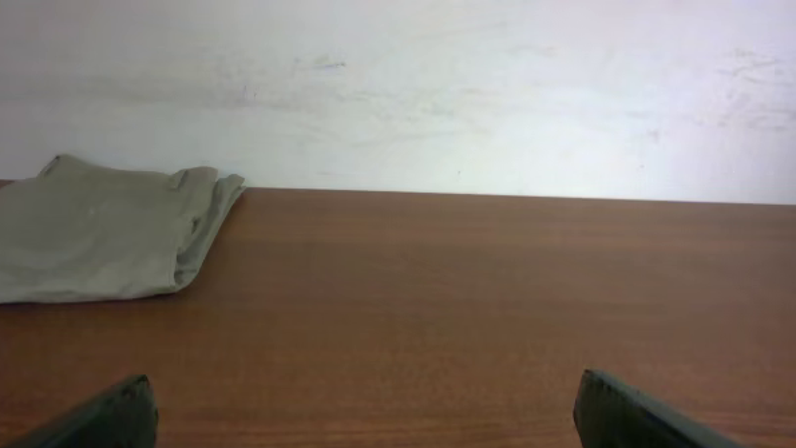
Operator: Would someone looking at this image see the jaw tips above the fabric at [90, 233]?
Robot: no
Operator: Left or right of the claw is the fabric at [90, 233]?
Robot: left
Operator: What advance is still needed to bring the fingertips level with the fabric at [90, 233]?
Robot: roughly 32.7 centimeters
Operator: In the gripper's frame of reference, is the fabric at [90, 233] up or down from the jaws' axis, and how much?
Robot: down 11.4 centimeters
